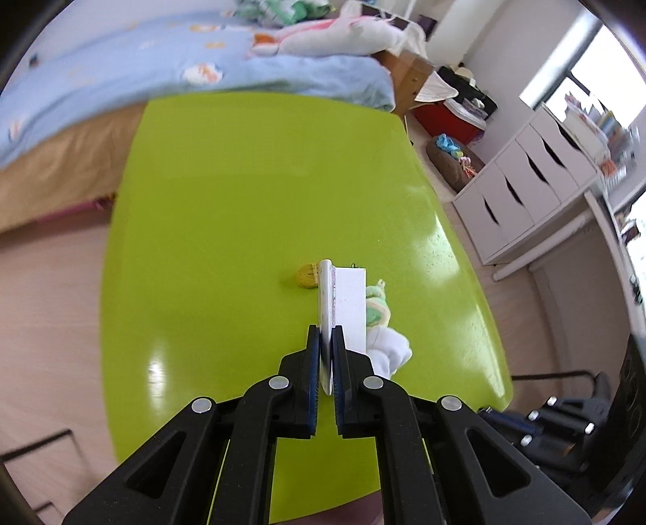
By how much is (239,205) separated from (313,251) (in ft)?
0.30

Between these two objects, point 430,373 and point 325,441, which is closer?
point 325,441

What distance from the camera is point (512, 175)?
718 millimetres

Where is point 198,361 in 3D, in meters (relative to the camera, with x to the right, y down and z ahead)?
(-0.100, 0.069, 0.168)

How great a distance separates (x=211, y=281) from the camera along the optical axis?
0.20 metres

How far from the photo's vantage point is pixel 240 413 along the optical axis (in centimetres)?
6.3

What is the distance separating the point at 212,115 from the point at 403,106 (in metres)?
0.41

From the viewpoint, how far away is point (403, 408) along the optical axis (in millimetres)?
64

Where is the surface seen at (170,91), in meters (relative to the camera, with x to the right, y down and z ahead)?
(-0.277, -0.323, 0.284)

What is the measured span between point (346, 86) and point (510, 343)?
1.09 m

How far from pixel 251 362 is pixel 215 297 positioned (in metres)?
0.06

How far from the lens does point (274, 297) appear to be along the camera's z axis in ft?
0.69

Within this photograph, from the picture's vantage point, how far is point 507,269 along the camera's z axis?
33.85 inches

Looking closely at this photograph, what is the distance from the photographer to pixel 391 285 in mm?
256

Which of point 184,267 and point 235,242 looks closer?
point 184,267

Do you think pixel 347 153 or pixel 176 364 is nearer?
pixel 176 364

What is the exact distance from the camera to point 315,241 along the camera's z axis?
0.818ft
